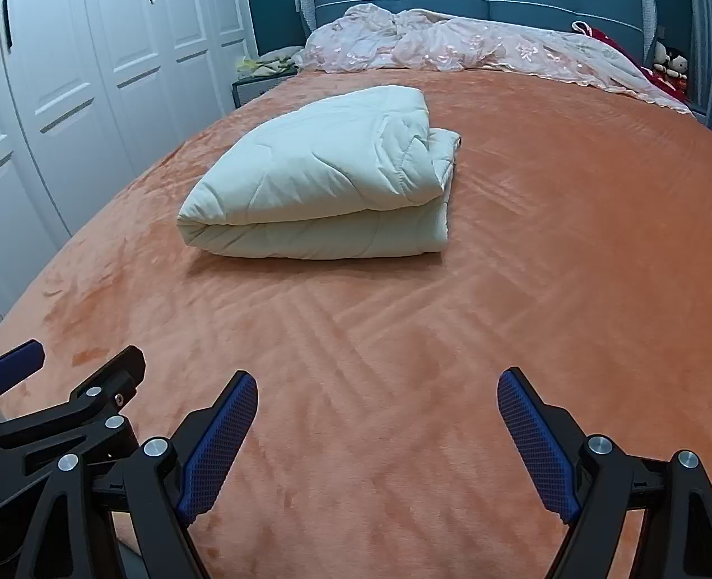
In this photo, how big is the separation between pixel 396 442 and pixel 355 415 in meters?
0.033

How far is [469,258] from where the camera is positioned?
31.1 centimetres

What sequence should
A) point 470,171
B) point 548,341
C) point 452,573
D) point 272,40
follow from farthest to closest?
point 272,40 > point 470,171 > point 548,341 > point 452,573

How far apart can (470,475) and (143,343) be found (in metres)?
0.288

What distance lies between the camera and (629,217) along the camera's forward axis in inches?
12.85

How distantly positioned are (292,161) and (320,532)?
0.279 m

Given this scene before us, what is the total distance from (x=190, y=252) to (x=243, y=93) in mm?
1764

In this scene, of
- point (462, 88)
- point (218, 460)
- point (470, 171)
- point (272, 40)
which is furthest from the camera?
point (272, 40)

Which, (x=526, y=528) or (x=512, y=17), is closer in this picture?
(x=526, y=528)

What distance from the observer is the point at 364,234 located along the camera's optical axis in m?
0.306

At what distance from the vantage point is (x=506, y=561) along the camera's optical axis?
0.130 m

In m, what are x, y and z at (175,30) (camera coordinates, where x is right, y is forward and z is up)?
(-0.886, 1.146, 1.217)

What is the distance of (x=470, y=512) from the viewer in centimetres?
15.7

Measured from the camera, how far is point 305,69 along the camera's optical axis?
1.350 metres

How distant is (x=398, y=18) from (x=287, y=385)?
60.83 inches

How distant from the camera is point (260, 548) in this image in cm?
15.4

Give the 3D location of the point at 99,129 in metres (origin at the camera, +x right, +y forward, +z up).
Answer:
(-0.985, 0.947, 0.594)

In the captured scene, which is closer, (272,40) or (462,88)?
(462,88)

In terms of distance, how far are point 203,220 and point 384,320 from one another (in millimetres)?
195

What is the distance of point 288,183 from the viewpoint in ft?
0.930

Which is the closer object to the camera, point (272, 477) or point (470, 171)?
point (272, 477)

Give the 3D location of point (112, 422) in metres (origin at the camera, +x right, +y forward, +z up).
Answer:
(-0.078, 0.085, -0.042)

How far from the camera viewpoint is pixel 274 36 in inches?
67.10
